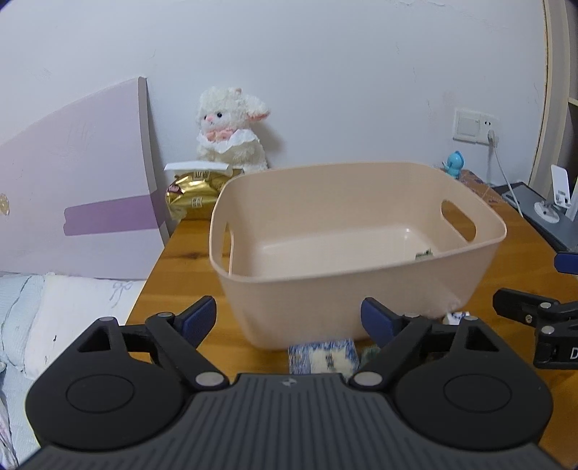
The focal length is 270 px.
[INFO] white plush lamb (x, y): <231, 130>
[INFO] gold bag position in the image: <195, 195>
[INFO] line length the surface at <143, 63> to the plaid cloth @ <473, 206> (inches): no plaid cloth in view
